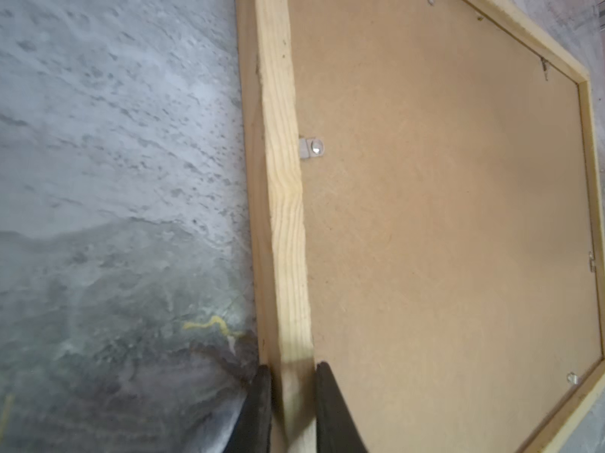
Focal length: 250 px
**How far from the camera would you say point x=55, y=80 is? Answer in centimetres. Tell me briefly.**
7.5 cm from the camera.

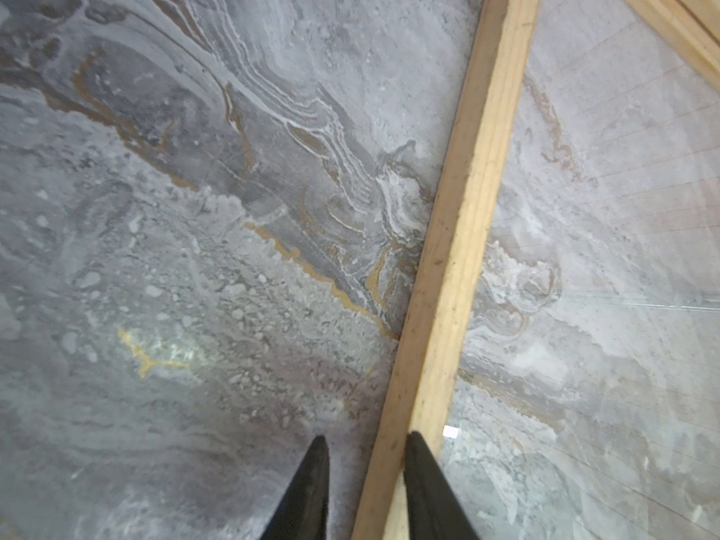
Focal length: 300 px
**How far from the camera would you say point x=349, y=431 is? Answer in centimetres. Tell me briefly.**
11.0 cm from the camera.

